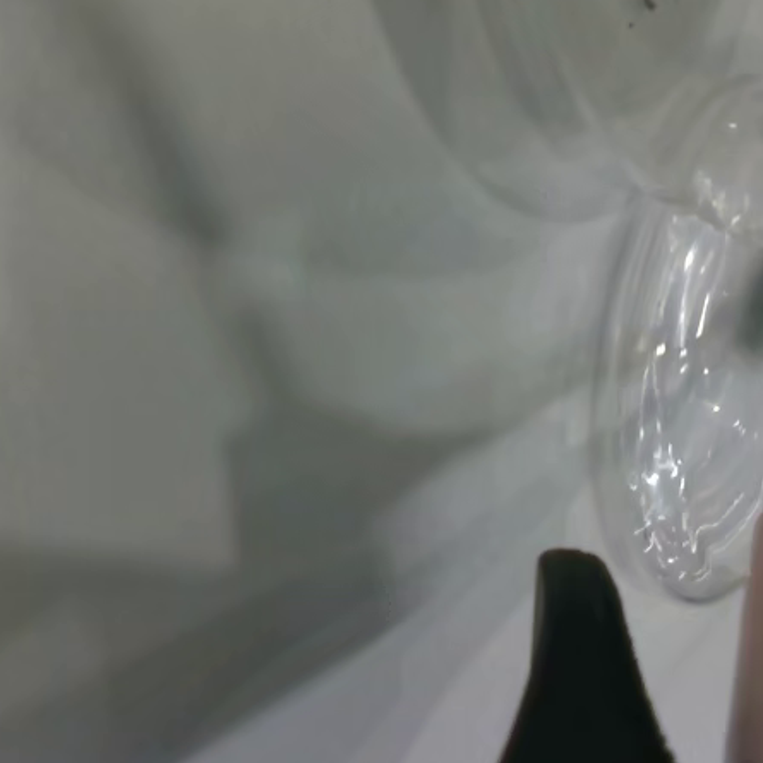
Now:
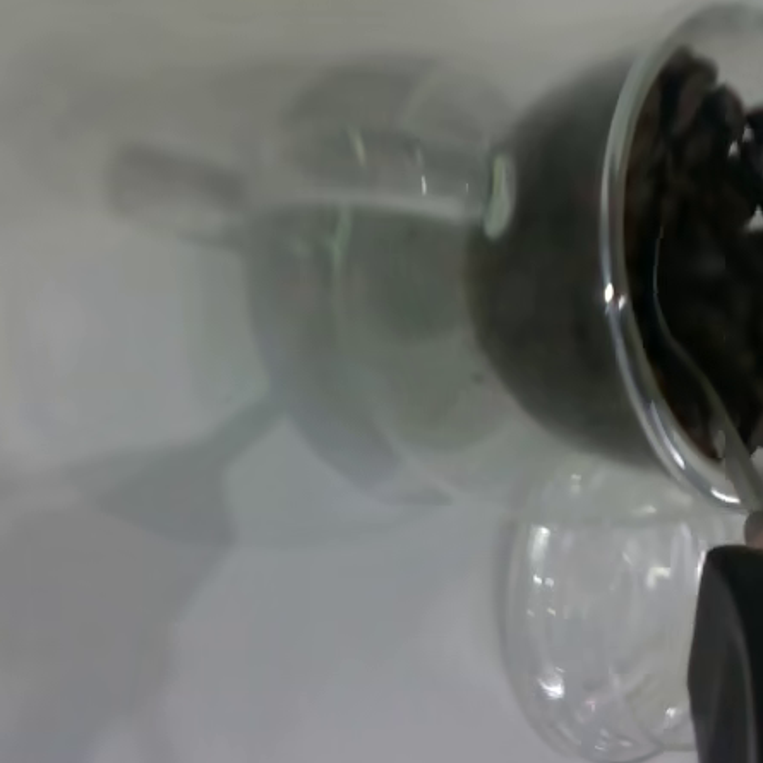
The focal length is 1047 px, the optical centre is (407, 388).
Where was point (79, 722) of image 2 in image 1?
out of view
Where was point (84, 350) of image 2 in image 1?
out of view
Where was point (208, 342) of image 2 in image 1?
out of view
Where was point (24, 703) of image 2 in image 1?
out of view
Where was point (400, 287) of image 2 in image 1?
out of view
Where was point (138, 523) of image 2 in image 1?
[28, 87]
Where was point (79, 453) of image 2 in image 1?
out of view
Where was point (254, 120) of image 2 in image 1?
out of view
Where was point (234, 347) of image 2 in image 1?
out of view
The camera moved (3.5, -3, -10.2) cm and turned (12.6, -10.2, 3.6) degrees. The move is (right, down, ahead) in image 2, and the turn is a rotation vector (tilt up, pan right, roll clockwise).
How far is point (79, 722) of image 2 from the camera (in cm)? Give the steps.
In image 1: out of view, so can't triangulate
Depth ≈ 19.5 cm
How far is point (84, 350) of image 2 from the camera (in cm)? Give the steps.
In image 1: out of view, so can't triangulate
Depth ≈ 19.8 cm
